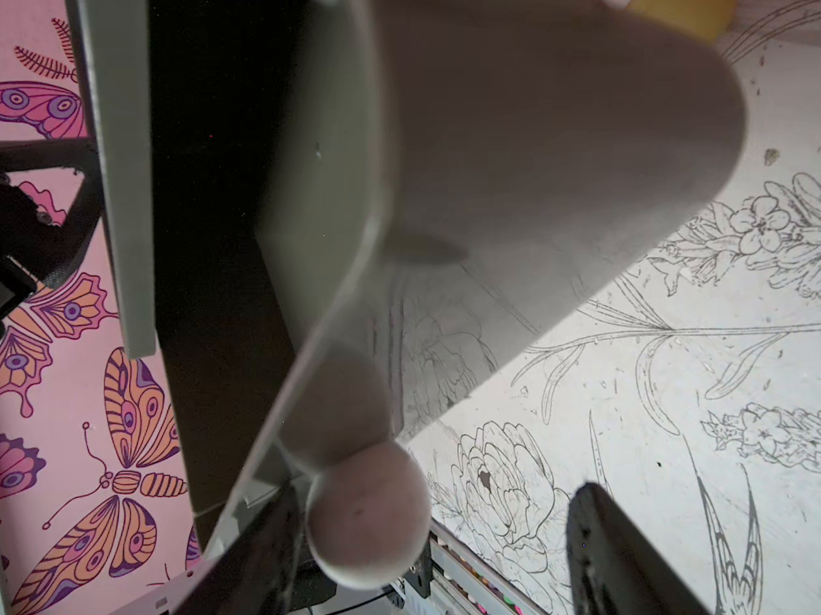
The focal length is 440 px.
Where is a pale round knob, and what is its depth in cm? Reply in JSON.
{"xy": [393, 521], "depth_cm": 8.8}
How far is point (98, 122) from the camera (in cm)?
9.5
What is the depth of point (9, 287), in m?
0.197
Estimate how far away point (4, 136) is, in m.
0.540
